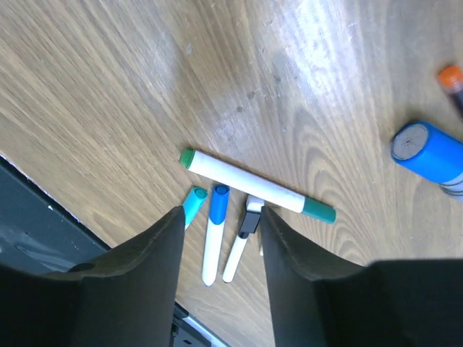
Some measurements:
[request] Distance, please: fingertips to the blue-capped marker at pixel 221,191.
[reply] 4.9 centimetres
